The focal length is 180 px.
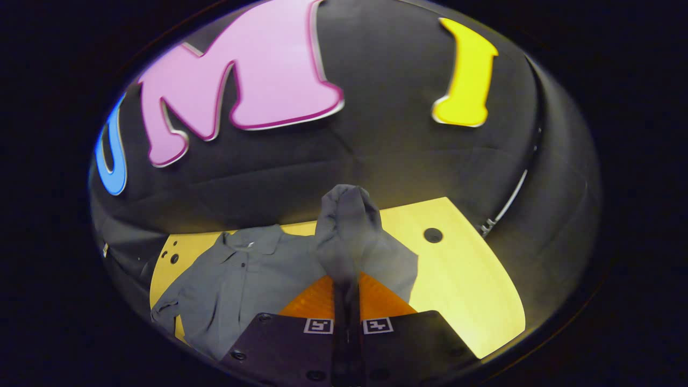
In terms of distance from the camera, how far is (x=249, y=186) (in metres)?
0.311

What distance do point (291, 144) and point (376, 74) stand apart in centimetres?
18.0

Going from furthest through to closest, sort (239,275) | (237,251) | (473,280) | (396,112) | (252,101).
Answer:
(237,251)
(239,275)
(473,280)
(396,112)
(252,101)

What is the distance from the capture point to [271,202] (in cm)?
37.5

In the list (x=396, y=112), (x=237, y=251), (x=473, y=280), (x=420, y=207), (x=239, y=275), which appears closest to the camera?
(x=396, y=112)

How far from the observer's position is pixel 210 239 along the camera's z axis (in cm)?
46.3

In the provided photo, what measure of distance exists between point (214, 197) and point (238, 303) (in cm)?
29.0

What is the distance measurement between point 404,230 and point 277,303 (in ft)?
1.255

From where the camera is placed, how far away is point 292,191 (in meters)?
0.358

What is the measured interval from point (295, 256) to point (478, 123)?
565mm

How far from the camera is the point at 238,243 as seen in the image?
0.437 metres

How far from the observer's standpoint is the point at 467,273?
0.971 ft

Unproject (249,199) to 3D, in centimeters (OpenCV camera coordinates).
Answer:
(-21.5, 0.3, 34.6)

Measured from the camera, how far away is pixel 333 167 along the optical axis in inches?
12.62

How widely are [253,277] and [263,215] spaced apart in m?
0.188

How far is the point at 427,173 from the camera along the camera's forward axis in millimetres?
396

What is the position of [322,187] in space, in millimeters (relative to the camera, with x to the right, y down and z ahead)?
(-50, -24, 367)

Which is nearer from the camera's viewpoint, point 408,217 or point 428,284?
point 428,284

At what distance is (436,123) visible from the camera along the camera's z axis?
0.267 meters

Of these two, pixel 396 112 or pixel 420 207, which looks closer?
pixel 396 112

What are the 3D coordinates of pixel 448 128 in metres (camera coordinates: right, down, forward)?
(0.210, -0.162, 0.280)

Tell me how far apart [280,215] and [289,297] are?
0.785ft

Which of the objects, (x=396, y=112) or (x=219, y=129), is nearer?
(x=219, y=129)
